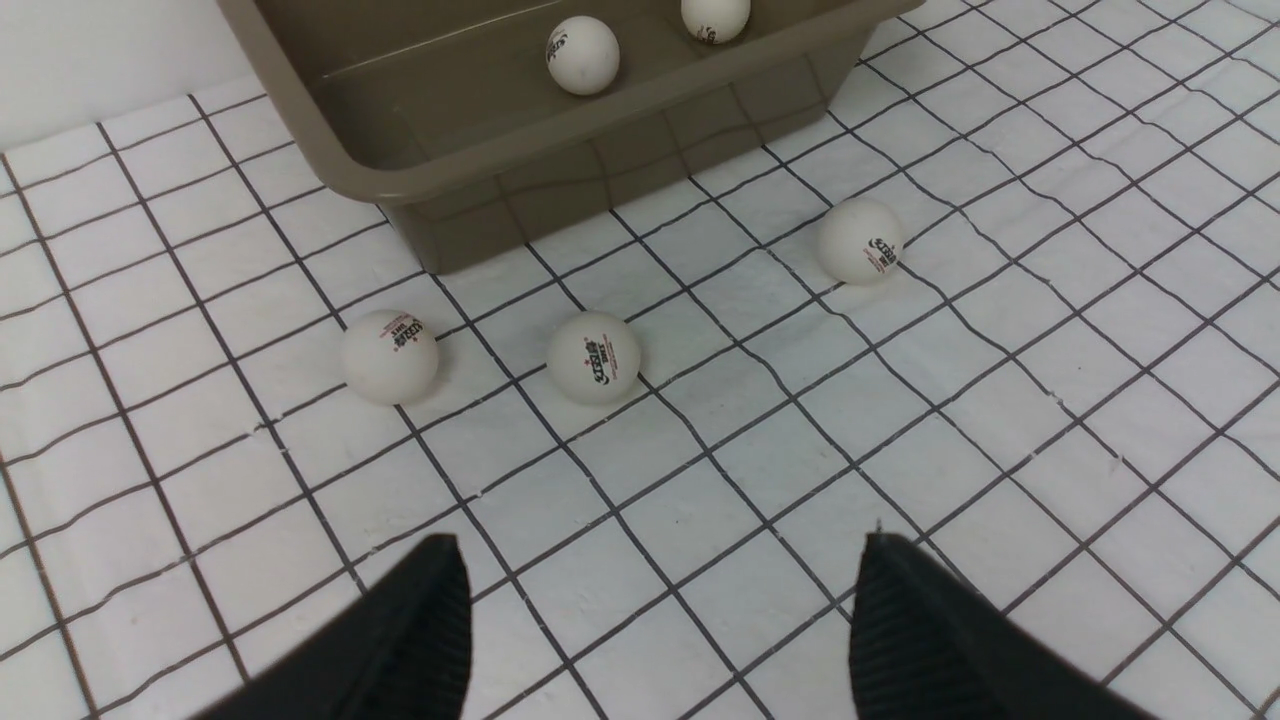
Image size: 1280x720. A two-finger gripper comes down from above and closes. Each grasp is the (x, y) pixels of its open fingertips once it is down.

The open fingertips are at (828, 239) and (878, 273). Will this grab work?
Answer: No

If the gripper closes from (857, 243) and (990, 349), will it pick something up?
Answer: No

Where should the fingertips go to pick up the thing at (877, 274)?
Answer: [[796, 234], [917, 271]]

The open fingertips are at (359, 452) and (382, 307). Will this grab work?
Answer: No

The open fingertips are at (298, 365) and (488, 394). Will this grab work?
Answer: Yes

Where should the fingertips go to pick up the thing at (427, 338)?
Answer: [[329, 380], [460, 370]]

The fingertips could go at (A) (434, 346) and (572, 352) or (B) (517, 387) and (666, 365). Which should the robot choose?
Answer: B

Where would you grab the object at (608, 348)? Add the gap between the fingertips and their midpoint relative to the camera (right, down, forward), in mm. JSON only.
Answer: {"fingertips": [[522, 373], [662, 372]], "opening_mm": 61, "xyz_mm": [-22, 1, 394]}

